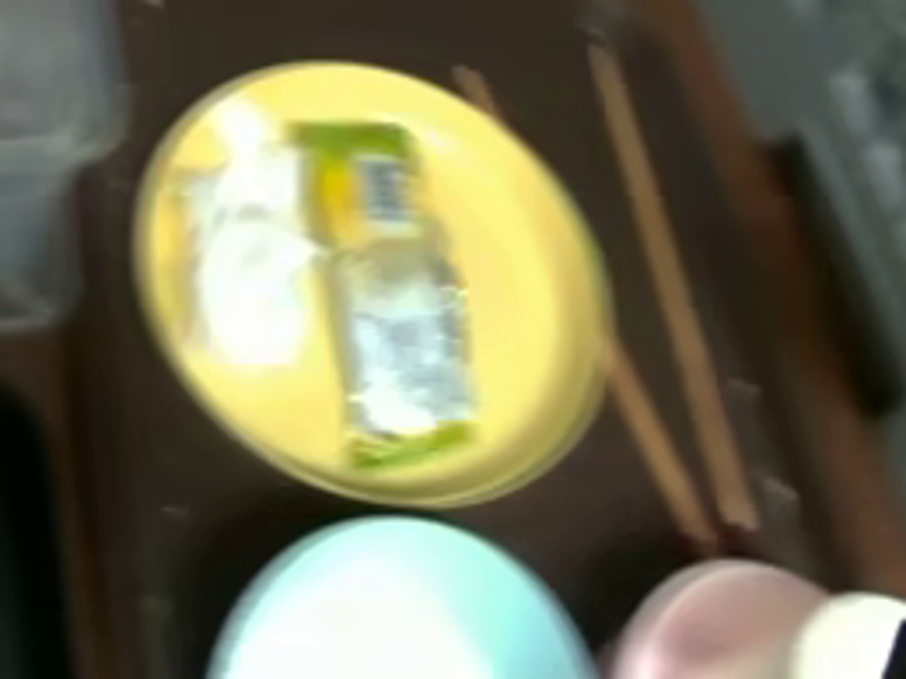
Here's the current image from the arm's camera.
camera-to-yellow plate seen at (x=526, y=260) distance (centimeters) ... 46.9
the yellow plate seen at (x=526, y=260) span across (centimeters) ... 18.9
